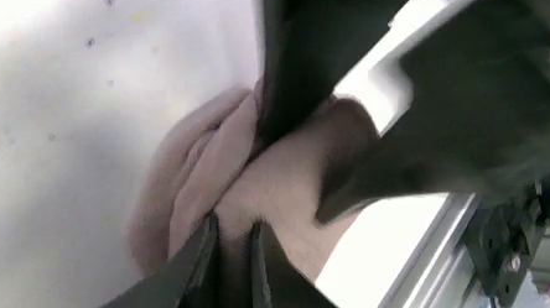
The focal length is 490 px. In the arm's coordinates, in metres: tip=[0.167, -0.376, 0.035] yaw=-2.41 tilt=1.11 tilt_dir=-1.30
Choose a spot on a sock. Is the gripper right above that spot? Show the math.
Sock: pixel (186, 175)
Where the gripper would land: (237, 230)
Gap right in the image ≈ -0.009 m
Gap up in the image ≈ 0.017 m
Image right, in the arm's axes = (cos(yaw), sin(yaw)) = (cos(-2.41), sin(-2.41)) = (-0.744, -0.668)
Image up, in the arm's axes = (-sin(yaw), cos(yaw)) = (0.668, -0.744)
Move = gap right × image right + gap up × image up = -0.009 × (-0.744, -0.668) + 0.017 × (0.668, -0.744) = (0.018, -0.007) m
Target = tip + move = (0.167, -0.376) + (0.018, -0.007) = (0.185, -0.383) m
Distance to move = √(0.018² + (-0.007)²) = 0.019 m
Lined up (within 0.02 m)? 0.019 < 0.02, so yes
